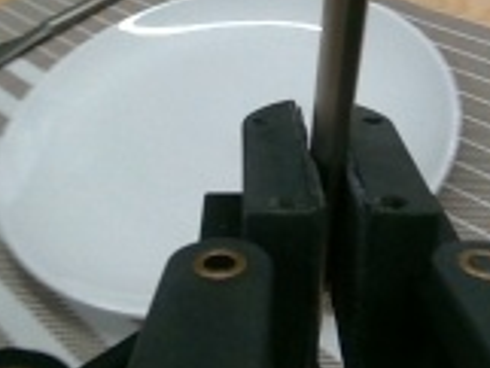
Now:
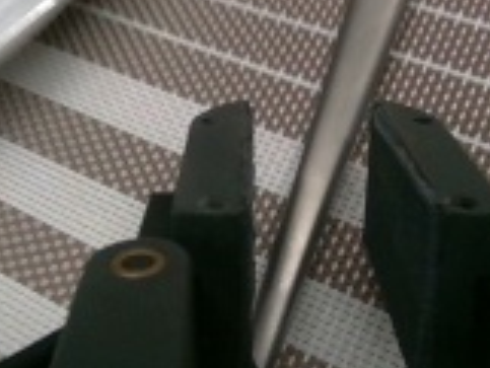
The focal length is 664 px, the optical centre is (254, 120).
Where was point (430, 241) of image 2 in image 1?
on the gripper
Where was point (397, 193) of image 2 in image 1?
on the gripper
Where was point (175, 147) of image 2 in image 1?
hidden
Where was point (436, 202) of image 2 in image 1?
on the gripper
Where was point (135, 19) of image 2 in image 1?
hidden
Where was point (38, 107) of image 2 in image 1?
hidden
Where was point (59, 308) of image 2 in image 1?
out of view
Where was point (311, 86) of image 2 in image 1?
out of view
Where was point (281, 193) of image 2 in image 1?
out of view
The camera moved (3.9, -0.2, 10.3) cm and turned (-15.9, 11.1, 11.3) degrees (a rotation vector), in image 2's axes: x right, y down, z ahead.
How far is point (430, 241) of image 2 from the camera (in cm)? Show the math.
Match in image 1: it moves with the camera, so can't triangulate
Depth by eye ~ 7.1 cm
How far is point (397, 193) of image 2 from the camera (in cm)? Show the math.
Match in image 1: it moves with the camera, so can't triangulate
Depth by eye ~ 8.1 cm
